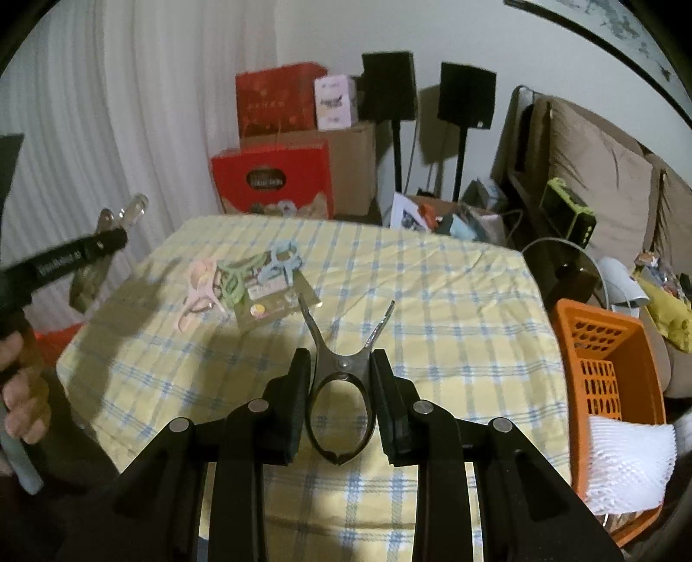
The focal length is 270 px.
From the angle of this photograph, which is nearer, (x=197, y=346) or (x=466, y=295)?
(x=197, y=346)

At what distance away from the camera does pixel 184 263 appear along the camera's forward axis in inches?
13.48

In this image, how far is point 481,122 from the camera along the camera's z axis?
2.162 ft

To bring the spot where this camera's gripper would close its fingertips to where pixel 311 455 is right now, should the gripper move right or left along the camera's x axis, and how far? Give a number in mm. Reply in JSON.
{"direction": "left", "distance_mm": 20}

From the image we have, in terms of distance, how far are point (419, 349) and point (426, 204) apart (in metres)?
0.590

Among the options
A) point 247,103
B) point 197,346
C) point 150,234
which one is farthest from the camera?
point 247,103

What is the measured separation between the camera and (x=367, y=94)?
621 mm

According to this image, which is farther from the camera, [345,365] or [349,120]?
[349,120]

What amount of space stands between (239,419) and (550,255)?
54.4 centimetres

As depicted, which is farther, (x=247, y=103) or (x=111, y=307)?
(x=247, y=103)

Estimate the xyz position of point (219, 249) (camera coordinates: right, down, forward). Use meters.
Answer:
(-0.176, -0.055, 0.363)

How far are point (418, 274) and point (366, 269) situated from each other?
6.0 centimetres

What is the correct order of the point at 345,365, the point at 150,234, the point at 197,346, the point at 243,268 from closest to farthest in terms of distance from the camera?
the point at 345,365 < the point at 197,346 < the point at 243,268 < the point at 150,234

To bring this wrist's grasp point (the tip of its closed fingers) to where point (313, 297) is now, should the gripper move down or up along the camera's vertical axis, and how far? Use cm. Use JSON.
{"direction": "up", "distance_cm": 2.5}

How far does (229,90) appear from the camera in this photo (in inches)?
21.59

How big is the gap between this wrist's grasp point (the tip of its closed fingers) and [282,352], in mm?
112

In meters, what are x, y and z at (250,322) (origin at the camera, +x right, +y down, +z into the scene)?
(-0.087, 0.036, 0.252)

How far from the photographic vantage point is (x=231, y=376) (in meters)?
0.207

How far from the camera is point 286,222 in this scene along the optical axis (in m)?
0.403

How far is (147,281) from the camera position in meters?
0.320

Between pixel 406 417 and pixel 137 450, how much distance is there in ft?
0.737

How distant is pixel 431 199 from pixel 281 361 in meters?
0.664

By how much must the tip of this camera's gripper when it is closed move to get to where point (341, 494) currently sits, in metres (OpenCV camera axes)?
(0.001, 0.099, 0.005)

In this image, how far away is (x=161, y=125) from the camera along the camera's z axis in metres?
0.383

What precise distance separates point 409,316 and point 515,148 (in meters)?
0.946

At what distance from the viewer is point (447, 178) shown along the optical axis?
0.980 m

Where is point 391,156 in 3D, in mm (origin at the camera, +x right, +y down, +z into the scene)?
(210, -522, 964)
